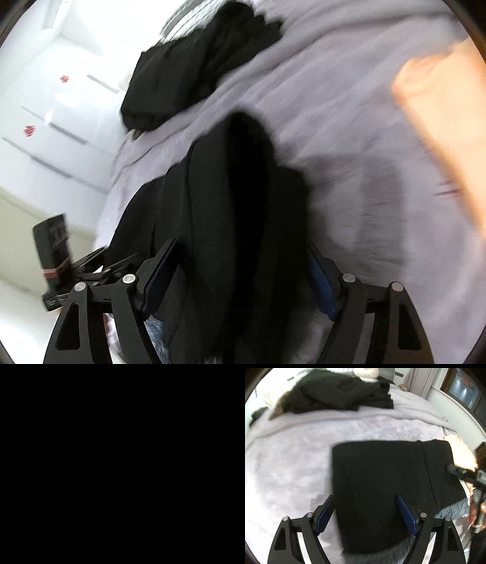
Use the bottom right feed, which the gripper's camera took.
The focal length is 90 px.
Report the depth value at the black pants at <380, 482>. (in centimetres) 15.0
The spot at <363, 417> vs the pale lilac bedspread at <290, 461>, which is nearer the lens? pale lilac bedspread at <290, 461>
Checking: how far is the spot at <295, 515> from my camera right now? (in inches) 4.7
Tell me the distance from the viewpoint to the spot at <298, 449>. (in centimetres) 18.7
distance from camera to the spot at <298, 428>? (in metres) 0.216
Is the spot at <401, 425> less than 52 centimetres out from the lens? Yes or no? yes
